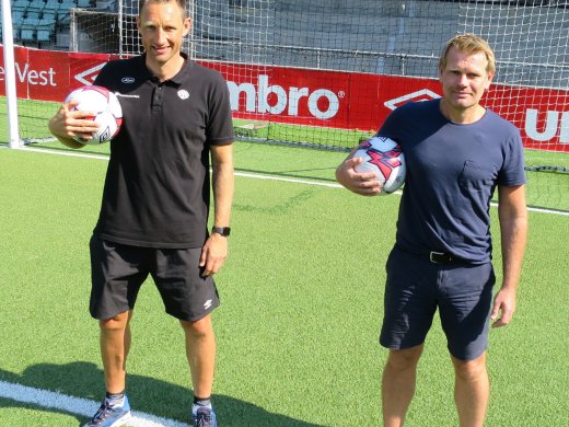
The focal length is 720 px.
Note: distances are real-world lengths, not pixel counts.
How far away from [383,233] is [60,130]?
14.8 feet

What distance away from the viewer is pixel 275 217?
25.1 feet

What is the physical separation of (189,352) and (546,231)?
4.97 meters

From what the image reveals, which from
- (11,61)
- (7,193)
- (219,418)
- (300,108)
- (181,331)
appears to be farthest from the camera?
(300,108)

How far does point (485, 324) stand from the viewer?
3083mm

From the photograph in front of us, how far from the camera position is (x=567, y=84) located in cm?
1366

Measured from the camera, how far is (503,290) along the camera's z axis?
3.04 meters

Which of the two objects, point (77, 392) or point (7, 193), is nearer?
point (77, 392)

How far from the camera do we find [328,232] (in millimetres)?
7111

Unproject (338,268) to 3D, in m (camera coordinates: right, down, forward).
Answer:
(0.46, 0.47, 6.09)

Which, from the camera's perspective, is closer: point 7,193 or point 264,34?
point 7,193

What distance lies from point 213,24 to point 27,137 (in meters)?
6.31

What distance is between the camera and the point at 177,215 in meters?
3.29

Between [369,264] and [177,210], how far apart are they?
3.21m

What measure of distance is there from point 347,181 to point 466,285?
67cm

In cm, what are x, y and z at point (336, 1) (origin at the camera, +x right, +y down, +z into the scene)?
(134, -546, 1851)

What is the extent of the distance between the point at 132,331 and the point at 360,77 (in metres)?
8.43

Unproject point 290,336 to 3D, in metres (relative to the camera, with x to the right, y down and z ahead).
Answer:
(0.04, 0.81, 4.76)

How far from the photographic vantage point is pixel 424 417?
3.83m

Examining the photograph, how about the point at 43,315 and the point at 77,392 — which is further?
the point at 43,315

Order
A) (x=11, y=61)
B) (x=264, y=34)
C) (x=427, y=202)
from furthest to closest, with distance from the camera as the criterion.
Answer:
(x=264, y=34) → (x=11, y=61) → (x=427, y=202)

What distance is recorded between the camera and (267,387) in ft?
13.6

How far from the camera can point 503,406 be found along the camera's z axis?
3940mm
